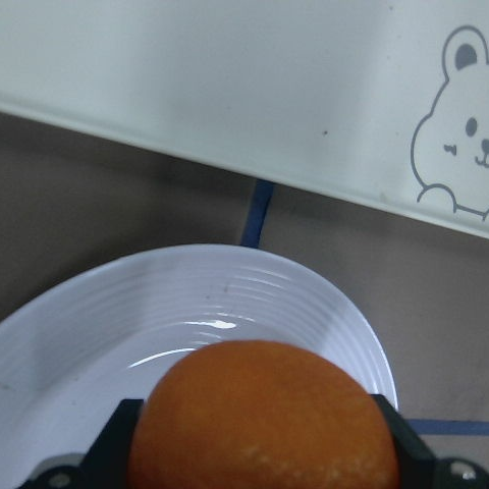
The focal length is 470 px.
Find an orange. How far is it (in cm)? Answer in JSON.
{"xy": [263, 418], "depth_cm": 13.2}
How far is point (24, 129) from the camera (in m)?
0.167
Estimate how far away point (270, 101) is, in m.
0.202
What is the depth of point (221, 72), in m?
0.191
